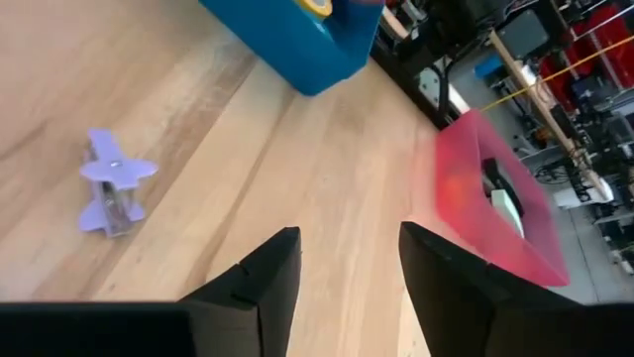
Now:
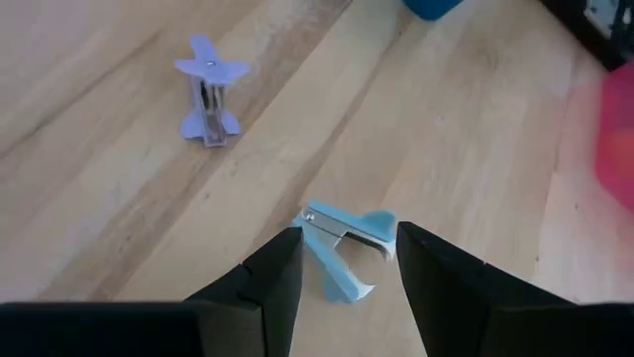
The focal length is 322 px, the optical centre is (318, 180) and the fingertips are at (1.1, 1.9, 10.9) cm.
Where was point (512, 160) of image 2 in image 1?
[380, 209]
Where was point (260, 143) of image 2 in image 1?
[164, 226]
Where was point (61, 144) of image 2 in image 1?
out of view
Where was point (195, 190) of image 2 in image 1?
[99, 283]
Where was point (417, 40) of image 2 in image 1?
[301, 113]
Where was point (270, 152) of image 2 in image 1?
[175, 233]
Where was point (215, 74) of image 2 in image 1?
[124, 178]
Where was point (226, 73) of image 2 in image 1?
[134, 176]
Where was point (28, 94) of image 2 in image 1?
out of view
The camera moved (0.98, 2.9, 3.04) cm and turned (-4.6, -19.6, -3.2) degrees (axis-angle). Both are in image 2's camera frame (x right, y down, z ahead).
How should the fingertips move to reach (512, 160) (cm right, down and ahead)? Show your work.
In image 1: (380, 209)
Lens distortion: small
Corrected for the turn = (380, 209) rotated by (4.6, 19.6, 3.2) degrees = (506, 192)
Shift in y = 192 − 160 = 32 px
Pixels from centre = 192 − 180 = 12 px
Depth = (focal length × move down − pixels from centre × move ahead) / shift = (322 × 2.9 − 12 × 3.04) / 32 = (933.8 − 36.48) / 32 = 897.32 / 32 = 28.0 cm
Right of the camera ≈ 17.0 cm
Down from the camera ≈ -1.8 cm
From the fingertips = (right, down, depth) − fingertips = (17.0, -1.8, 28.0) − (1.1, 1.9, 10.9) = (15.9, -3.7, 17.1) cm
Is that point where the fingertips would close? no
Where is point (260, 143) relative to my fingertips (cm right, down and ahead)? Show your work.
In image 1: (164, 226)
Lens distortion: small
Corrected for the turn = (164, 226) rotated by (4.6, 19.6, 3.2) degrees = (284, 192)
Shift in y = 192 − 143 = 49 px
Pixels from centre = 192 − 180 = 12 px
Depth = (focal length × move down − pixels from centre × move ahead) / shift = (322 × 2.9 − 12 × 3.04) / 49 = (933.8 − 36.48) / 49 = 897.32 / 49 = 18.3 cm
Right of the camera = (x − centre x) × depth / focal length = (260 − 318) × 18.3 / 322 = -3.3 cm
Down from the camera = (y − centre y) × depth / focal length = (143 − 180) × 18.3 / 322 = -2.1 cm
From the fingertips = (right, down, depth) − fingertips = (-3.3, -2.1, 18.3) − (1.1, 1.9, 10.9) = (-4.4, -4.0, 7.4) cm
Is that point where the fingertips would close? no
